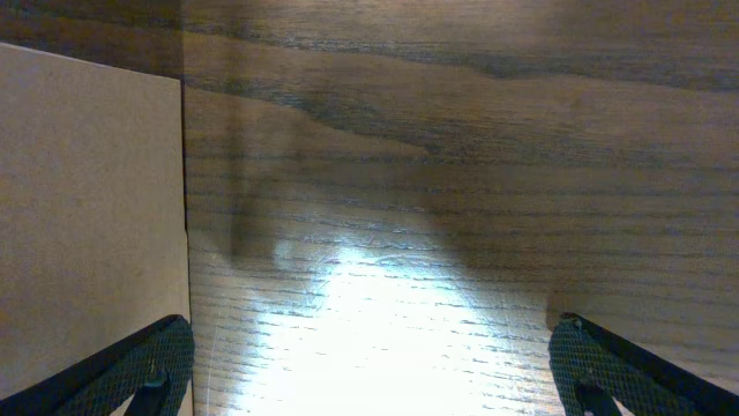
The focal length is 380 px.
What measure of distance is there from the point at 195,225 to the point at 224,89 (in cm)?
4.4

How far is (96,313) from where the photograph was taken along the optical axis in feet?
0.264

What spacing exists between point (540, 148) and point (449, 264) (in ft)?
0.128

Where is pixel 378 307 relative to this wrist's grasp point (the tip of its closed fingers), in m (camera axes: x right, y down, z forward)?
(0.004, -0.004, 0.018)

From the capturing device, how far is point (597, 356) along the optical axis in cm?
7.2

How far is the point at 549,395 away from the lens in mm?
108

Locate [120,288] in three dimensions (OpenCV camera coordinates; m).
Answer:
(-0.058, 0.019, 0.087)

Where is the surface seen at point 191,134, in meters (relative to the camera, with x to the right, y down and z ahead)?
(-0.053, -0.022, 0.114)

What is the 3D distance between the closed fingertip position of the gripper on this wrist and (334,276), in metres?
0.025

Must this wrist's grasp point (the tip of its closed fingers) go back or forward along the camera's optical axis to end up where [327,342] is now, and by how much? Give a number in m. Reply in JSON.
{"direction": "forward", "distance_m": 0.024}

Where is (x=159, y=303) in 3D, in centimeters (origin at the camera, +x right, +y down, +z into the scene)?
(-5.7, 2.7, 10.3)

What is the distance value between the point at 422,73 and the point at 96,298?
0.093 meters

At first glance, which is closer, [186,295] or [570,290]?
[570,290]

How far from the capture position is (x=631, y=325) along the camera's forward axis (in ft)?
0.328

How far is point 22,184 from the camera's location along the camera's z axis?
0.213ft

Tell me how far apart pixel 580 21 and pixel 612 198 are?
4.4 centimetres

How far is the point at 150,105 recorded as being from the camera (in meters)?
0.096

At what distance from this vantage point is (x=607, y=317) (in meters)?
0.101

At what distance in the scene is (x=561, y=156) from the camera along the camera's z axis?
96 mm

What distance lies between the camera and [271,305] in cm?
12.0

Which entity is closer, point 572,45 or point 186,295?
point 572,45

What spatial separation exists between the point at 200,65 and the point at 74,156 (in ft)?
0.159

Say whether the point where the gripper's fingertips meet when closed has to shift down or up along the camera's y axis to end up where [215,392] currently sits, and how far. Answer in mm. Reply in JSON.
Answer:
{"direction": "down", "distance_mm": 30}

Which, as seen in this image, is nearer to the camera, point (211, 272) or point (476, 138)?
point (476, 138)

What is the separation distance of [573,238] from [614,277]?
0.050 ft
